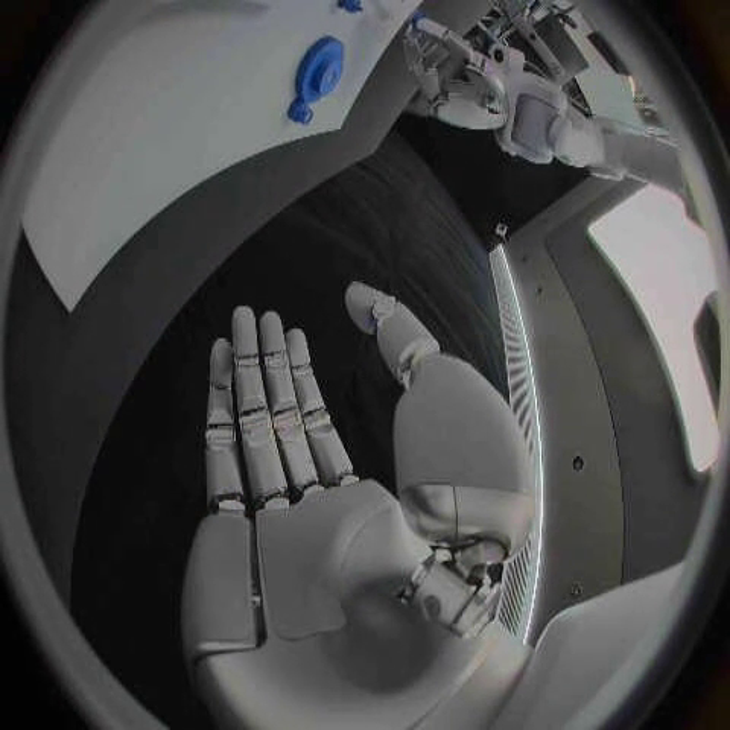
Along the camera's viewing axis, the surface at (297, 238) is 27.5 inches out.
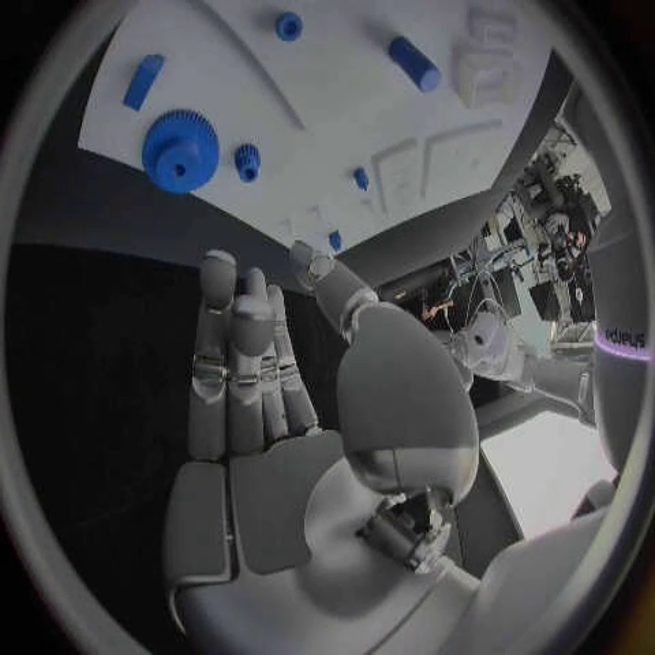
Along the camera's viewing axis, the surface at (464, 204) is 10.7 inches out.
